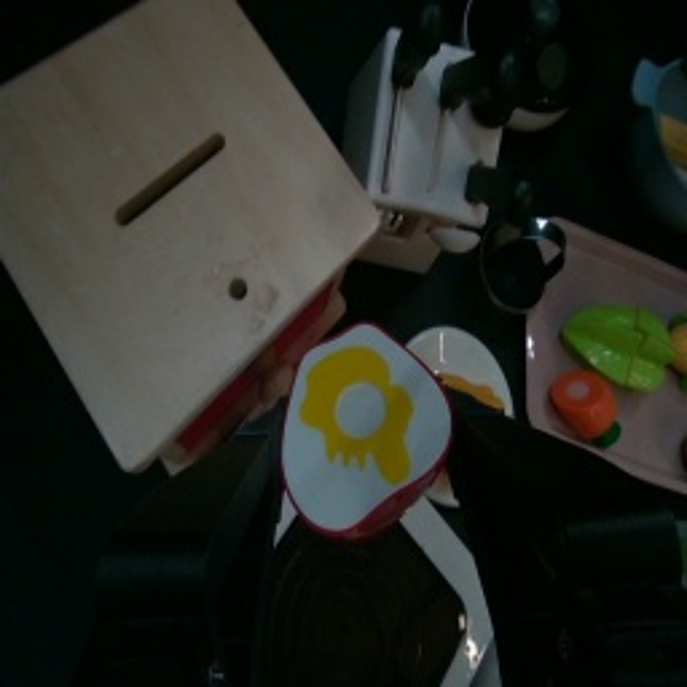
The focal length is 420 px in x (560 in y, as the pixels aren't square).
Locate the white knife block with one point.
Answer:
[430, 135]

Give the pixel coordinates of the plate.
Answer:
(465,352)

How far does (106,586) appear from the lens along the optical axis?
0.228ft

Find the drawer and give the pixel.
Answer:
(167, 229)

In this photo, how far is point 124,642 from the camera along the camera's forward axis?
69mm

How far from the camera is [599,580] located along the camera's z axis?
7.1cm

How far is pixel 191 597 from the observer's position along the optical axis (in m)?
0.069

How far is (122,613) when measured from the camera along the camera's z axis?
0.226ft
